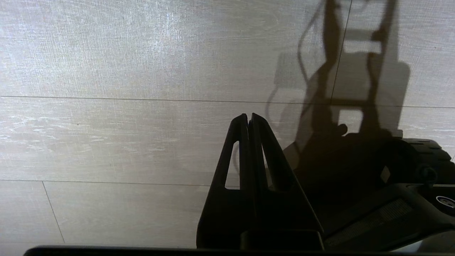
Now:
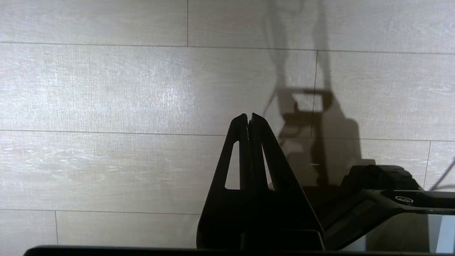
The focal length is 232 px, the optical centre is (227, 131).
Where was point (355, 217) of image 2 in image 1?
[382, 221]
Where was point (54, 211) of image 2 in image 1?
[42, 181]
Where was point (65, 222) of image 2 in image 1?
[56, 192]
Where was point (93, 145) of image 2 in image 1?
[69, 113]
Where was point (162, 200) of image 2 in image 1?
[156, 171]
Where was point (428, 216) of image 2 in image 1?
out of view
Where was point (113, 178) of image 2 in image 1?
[99, 149]
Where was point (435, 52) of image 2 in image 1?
out of view
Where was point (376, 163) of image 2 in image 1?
[404, 134]
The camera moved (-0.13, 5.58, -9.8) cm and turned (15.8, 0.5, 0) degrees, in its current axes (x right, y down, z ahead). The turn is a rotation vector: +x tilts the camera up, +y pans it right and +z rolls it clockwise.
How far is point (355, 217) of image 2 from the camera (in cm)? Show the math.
Match in image 1: (382, 221)
Lens distortion: small
Corrected for the turn = (382, 221) rotated by (-15.8, -0.5, 0) degrees = (405, 305)
Disparity in y = 305 - 217 = 88 px
Pixels from centre = 305 - 131 = 174 px
Depth = (focal length * move down - pixels from centre * move ahead) / disparity = (232 * 5.58 - 174 * (-9.8)) / 88 = (1294.56 - (-1705.2)) / 88 = 2999.76 / 88 = 34.1 cm
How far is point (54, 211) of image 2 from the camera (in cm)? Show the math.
Match in image 1: (42, 181)
Lens distortion: small
Corrected for the turn = (42, 181) rotated by (-15.8, -0.5, 0) degrees = (19, 255)
Disparity in y = 255 - 211 = 44 px
Pixels from centre = 255 - 131 = 124 px
Depth = (focal length * move down - pixels from centre * move ahead) / disparity = (232 * 5.58 - 124 * (-9.8)) / 44 = (1294.56 - (-1215.2)) / 44 = 2509.76 / 44 = 57.0 cm
